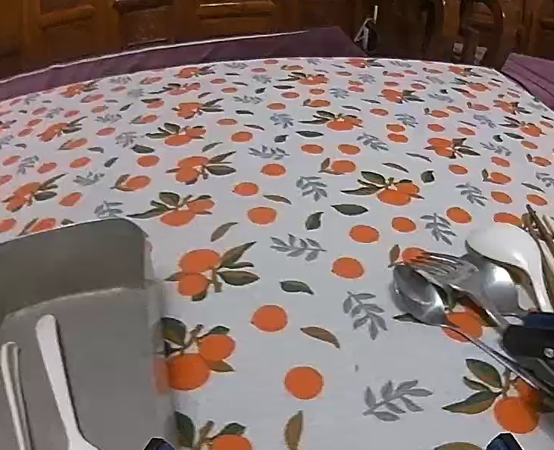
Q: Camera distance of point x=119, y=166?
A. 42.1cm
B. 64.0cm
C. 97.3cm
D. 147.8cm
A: A
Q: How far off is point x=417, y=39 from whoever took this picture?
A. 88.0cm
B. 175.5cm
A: A
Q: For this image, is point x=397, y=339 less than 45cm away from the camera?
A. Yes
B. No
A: A
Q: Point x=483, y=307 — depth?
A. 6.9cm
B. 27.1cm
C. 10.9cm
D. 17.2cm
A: B
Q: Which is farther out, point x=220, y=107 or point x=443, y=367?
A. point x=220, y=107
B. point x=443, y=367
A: A
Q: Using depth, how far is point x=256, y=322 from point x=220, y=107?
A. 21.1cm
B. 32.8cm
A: B
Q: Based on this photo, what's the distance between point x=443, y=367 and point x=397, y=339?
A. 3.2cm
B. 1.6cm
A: A
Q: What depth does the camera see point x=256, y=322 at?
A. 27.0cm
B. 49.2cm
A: A
